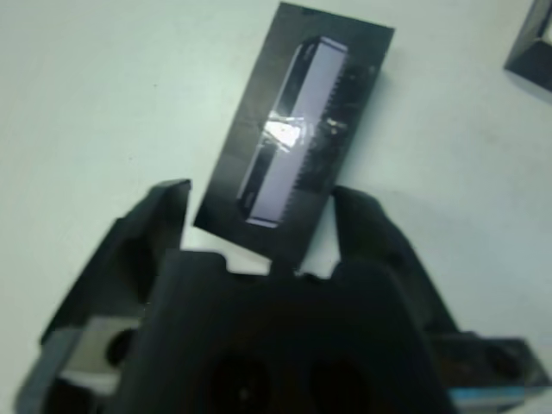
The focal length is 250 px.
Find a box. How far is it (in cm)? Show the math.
Pixel: (309, 88)
Opposite edges: (239, 106), (346, 149)
Size in the image = sqrt((346 - 239)**2 + (149 - 106)**2) = 115 px
Actual size ~ 5.2 cm
Depth = focal length * actual size / size in the image = 250 * 5.2 / 115 = 11.3 cm
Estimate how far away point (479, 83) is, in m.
0.123
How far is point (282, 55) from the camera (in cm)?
11.5
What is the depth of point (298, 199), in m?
0.109
